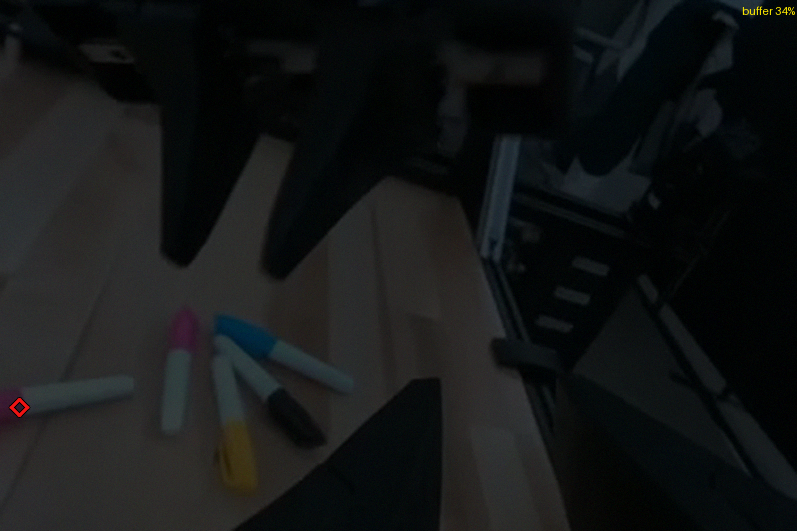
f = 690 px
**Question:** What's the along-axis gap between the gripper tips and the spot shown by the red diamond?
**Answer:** 0.157 m.

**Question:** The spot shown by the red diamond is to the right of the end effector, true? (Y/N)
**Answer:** N.

